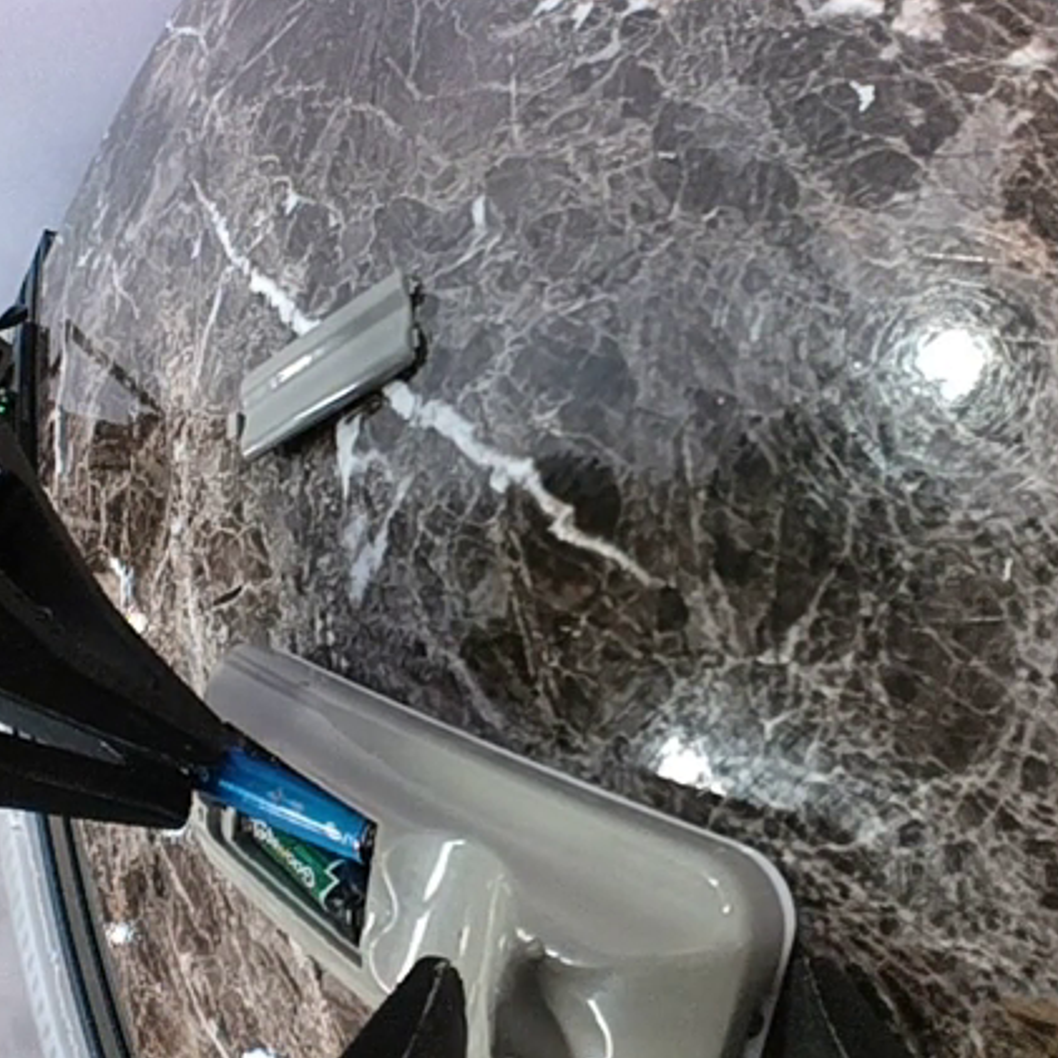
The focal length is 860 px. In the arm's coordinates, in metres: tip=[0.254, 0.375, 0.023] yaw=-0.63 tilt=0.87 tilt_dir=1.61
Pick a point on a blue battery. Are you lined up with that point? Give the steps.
Blue battery: at (255, 785)
Spot straight below the gripper: (627, 1000)
Gap right in the image ≈ -0.072 m
Gap up in the image ≈ 0.022 m
Image right, in the arm's axes = (cos(yaw), sin(yaw)) = (cos(-0.63), sin(-0.63)) = (0.808, -0.589)
Image up, in the arm's axes = (-sin(yaw), cos(yaw)) = (0.589, 0.808)
Move = gap right × image right + gap up × image up = -0.072 × (0.808, -0.589) + 0.022 × (0.589, 0.808) = (-0.045, 0.060) m
Goal = tip + move = (0.254, 0.375) + (-0.045, 0.060) = (0.209, 0.435) m
Length of the move = √((-0.045)² + 0.060²) = 0.075 m
Lined up (within 0.02 m)? 0.075 ≥ 0.02, so no
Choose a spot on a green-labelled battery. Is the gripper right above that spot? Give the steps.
Green-labelled battery: at (332, 880)
Spot straight below the gripper: (627, 1000)
Gap right in the image ≈ -0.055 m
Gap up in the image ≈ 0.008 m
Image right, in the arm's axes = (cos(yaw), sin(yaw)) = (cos(-0.63), sin(-0.63)) = (0.808, -0.589)
Image up, in the arm's axes = (-sin(yaw), cos(yaw)) = (0.589, 0.808)
Move = gap right × image right + gap up × image up = -0.055 × (0.808, -0.589) + 0.008 × (0.589, 0.808) = (-0.040, 0.039) m
Goal = tip + move = (0.254, 0.375) + (-0.040, 0.039) = (0.214, 0.414) m
Length of the move = √((-0.040)² + 0.039²) = 0.056 m
Lined up (within 0.02 m)? 0.056 ≥ 0.02, so no
